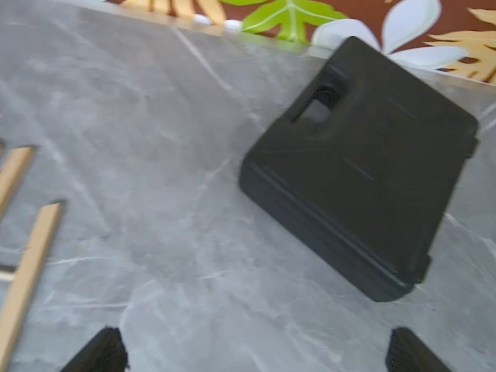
Input: Does the extended centerline of the gripper come within 2 inches of the black case at (351, 169)? Answer yes or no.
Output: no
Input: What's the forward offset of the black case at (351, 169) from the fingertips along the tool axis in inches?
Output: 9.2 inches
